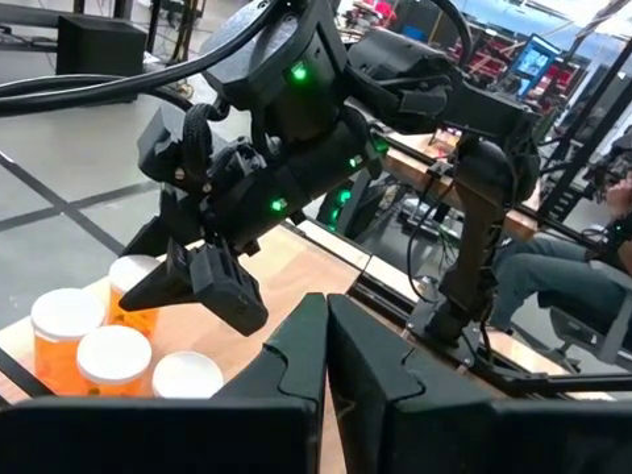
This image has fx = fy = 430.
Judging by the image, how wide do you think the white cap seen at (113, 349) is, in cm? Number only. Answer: 4.5
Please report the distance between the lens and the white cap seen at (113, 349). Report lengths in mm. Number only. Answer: 279
